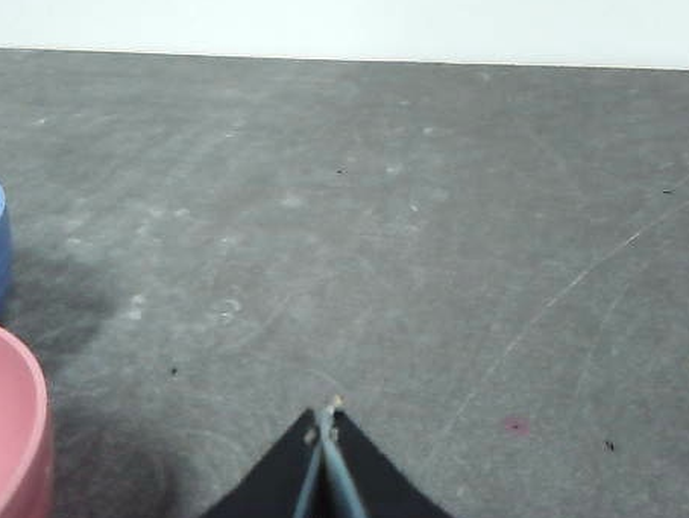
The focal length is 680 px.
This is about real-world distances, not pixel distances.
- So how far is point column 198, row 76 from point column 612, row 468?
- 58.6 centimetres
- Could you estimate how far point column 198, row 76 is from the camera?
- 71.9 centimetres
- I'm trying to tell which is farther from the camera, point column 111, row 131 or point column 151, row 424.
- point column 111, row 131
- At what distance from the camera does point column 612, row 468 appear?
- 26.9 centimetres
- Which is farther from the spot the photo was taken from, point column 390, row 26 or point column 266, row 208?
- point column 390, row 26
